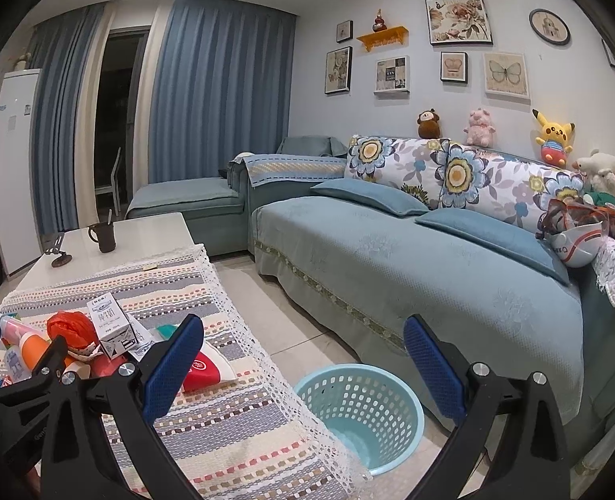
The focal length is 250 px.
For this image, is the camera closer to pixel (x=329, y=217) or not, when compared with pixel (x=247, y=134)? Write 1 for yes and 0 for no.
1

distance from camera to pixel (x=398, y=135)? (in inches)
58.0 inches.

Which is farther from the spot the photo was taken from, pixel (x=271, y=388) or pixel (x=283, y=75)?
Pixel (x=283, y=75).

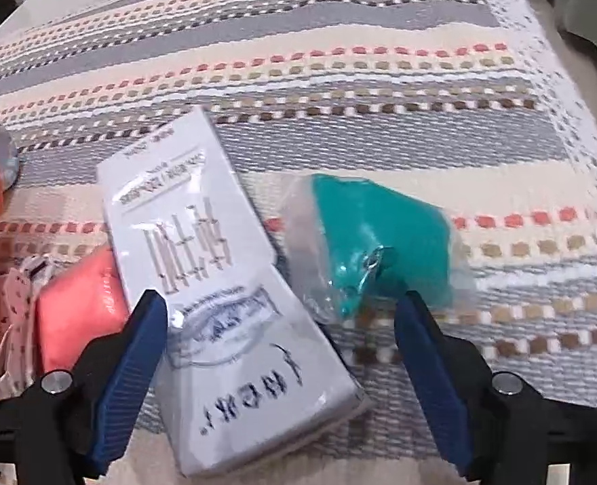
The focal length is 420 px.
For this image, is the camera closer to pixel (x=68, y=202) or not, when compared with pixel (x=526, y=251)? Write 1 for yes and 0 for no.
0

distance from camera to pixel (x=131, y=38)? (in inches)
12.1 inches.

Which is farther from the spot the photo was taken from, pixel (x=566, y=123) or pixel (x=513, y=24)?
Pixel (x=513, y=24).

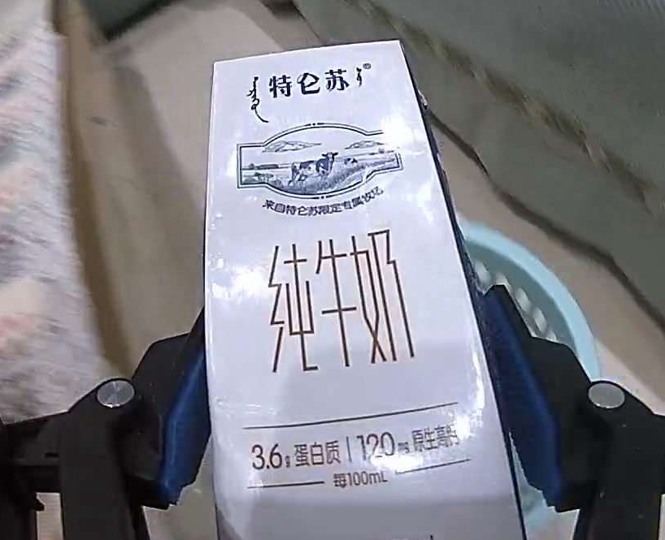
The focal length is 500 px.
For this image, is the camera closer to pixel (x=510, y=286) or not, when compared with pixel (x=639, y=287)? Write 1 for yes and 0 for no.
1

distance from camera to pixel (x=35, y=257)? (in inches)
10.0 inches.

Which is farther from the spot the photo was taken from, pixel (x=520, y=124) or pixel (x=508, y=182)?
Pixel (x=508, y=182).

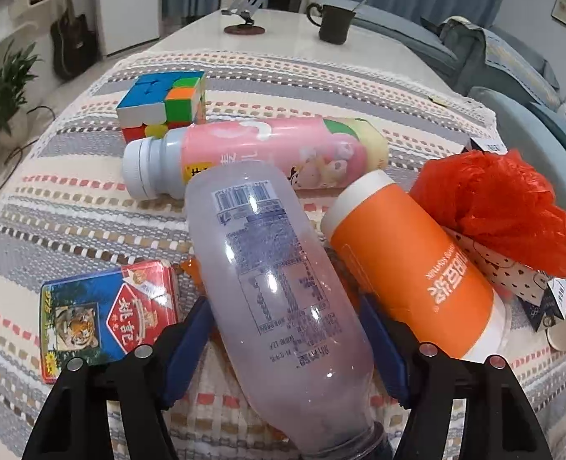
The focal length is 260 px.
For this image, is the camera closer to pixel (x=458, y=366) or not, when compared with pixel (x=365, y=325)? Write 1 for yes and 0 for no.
1

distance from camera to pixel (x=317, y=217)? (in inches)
6.7 inches.

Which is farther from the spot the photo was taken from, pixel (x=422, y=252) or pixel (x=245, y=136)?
Pixel (x=245, y=136).

